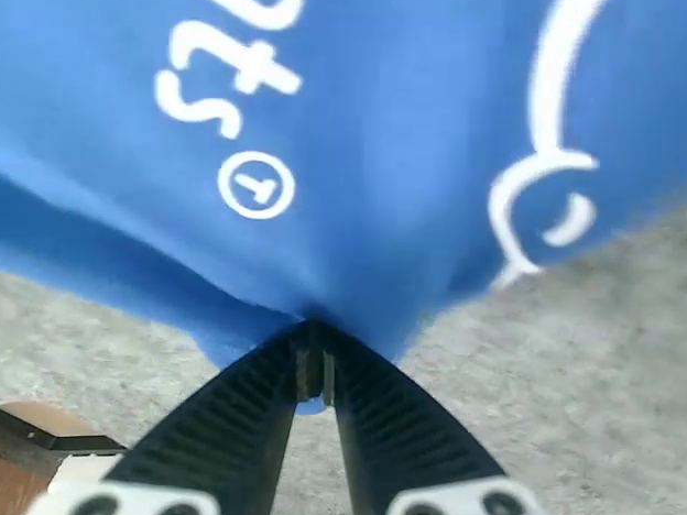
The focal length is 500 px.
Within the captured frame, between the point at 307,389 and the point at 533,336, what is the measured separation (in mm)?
64

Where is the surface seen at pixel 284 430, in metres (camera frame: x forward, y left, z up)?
(0.107, 0.013, -0.037)

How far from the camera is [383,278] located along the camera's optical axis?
0.415 ft

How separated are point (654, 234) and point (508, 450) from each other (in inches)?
3.79

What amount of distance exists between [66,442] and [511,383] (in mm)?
207

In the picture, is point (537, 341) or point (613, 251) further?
point (537, 341)

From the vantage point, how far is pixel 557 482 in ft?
0.593

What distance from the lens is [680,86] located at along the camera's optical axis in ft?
0.298

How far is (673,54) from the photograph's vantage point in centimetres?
8.8

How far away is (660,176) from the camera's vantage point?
0.102 meters

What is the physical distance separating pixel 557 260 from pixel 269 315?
0.252 feet

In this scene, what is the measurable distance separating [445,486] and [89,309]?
5.00 inches

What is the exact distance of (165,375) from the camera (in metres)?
0.173

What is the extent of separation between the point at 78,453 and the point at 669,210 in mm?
253

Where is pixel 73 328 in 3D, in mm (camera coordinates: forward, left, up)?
(165, 88, -23)

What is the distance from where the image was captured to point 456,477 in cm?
8.2

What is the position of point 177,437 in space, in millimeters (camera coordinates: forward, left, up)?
(89, 29, -32)

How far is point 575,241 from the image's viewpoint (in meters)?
0.115

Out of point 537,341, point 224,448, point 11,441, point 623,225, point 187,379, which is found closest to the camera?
point 224,448

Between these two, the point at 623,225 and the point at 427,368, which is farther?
the point at 427,368

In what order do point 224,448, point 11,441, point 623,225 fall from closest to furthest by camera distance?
point 224,448
point 623,225
point 11,441

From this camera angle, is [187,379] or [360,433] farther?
[187,379]

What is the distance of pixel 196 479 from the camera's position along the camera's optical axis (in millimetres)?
81
